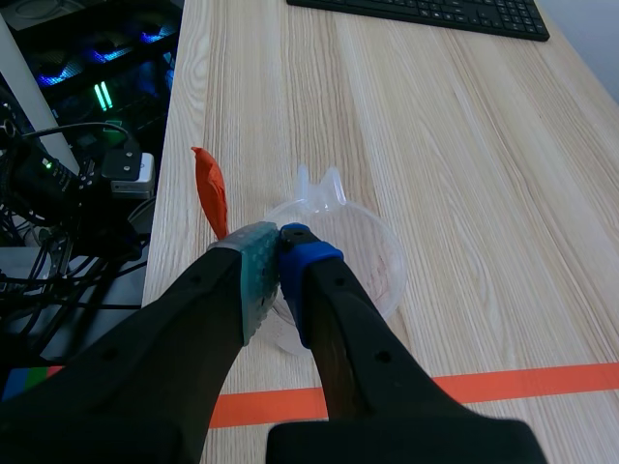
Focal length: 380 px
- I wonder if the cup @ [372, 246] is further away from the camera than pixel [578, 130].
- no
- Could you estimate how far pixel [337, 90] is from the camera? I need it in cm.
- approx. 44.2 cm
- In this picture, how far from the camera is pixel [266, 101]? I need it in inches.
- approx. 16.3 in
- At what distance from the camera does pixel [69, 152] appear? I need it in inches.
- approx. 29.8 in
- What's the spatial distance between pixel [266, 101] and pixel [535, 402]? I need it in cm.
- approx. 37.3 cm
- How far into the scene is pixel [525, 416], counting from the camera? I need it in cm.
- approx. 27.7 cm
